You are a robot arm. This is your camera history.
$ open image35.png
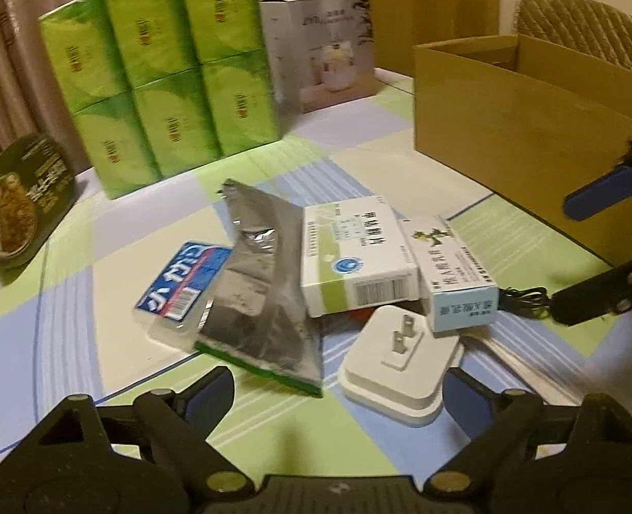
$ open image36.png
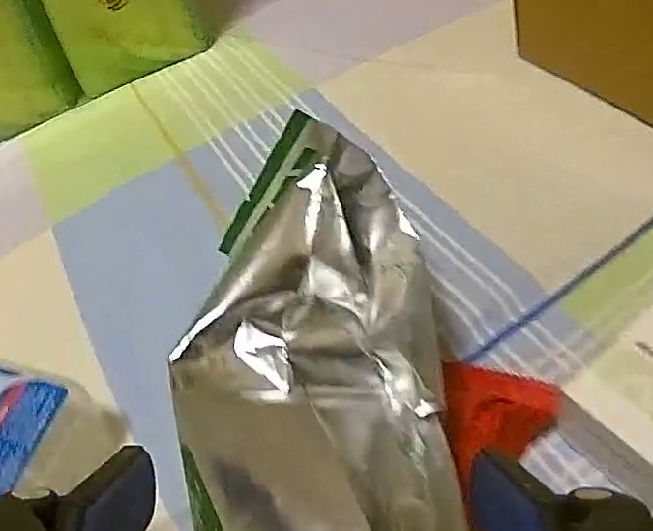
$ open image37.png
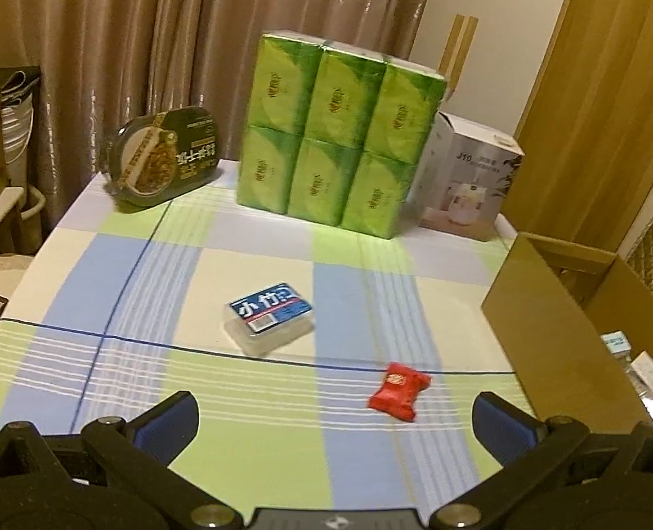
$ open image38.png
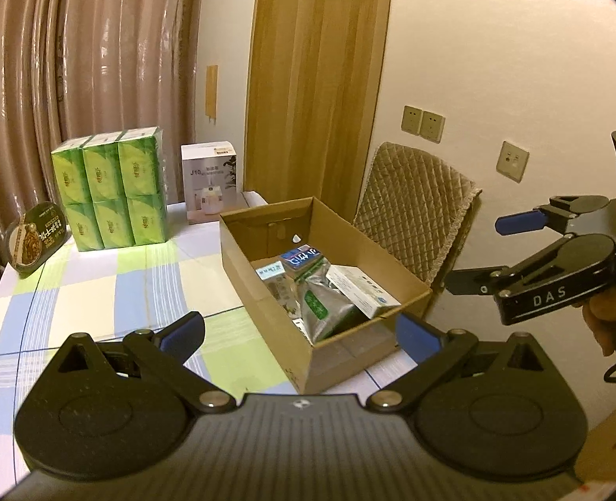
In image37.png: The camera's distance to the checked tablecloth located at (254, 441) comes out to 33 cm.
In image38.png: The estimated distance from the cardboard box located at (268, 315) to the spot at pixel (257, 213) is 24 cm.
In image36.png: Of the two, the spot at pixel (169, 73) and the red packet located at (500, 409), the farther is the spot at pixel (169, 73).
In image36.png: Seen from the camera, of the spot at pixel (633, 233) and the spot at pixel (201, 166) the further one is the spot at pixel (201, 166).
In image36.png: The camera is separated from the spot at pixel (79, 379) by 25 cm.
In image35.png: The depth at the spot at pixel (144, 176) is 45 cm.
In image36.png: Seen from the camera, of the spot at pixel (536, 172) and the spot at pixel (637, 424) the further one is the spot at pixel (536, 172).
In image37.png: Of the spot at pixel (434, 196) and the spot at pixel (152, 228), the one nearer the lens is the spot at pixel (152, 228).
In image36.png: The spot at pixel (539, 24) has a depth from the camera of 32 cm.
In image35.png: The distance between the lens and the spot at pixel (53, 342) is 28 cm.
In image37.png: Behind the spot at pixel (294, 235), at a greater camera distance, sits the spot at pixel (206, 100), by 79 cm.
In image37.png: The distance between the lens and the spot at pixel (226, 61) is 135 cm.
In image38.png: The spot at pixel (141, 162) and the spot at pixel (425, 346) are 61 cm apart.
